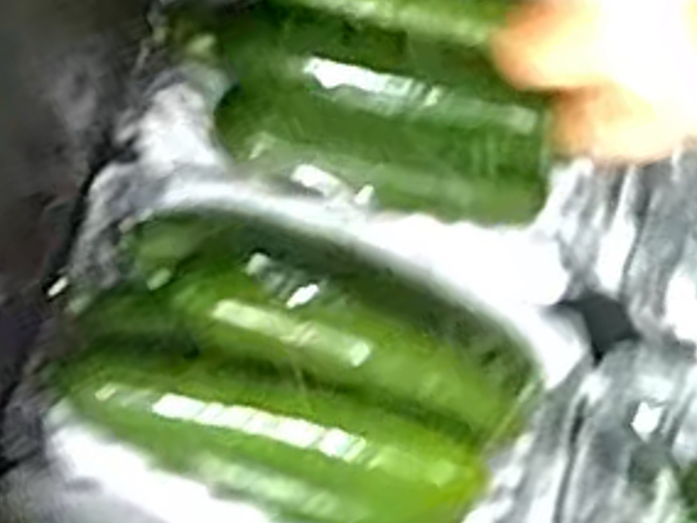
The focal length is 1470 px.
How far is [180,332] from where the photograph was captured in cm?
45.9

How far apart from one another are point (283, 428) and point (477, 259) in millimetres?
100

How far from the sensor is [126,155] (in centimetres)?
52.0

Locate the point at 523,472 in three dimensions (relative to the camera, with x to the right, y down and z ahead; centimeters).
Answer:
(5.8, 7.0, 49.3)

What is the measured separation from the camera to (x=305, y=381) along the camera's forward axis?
45.6cm

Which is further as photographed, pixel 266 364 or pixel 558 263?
pixel 558 263

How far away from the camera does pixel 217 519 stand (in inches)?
18.42

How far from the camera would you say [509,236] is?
511 millimetres

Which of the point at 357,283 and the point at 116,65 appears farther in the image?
the point at 116,65

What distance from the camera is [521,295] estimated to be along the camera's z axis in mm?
505

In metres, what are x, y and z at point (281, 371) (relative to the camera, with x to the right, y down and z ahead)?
(-0.021, 0.034, 0.455)

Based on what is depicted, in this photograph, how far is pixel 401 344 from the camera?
464 millimetres

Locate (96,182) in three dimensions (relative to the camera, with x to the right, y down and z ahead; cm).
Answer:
(-8.6, -2.7, 50.3)

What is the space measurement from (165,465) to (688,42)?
0.298m

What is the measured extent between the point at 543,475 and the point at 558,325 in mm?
52

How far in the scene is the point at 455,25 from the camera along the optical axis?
474 millimetres

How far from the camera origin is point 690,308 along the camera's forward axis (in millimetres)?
506

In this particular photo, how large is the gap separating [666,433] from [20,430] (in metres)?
0.217

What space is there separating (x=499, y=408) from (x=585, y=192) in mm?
95

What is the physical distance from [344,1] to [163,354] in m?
0.129
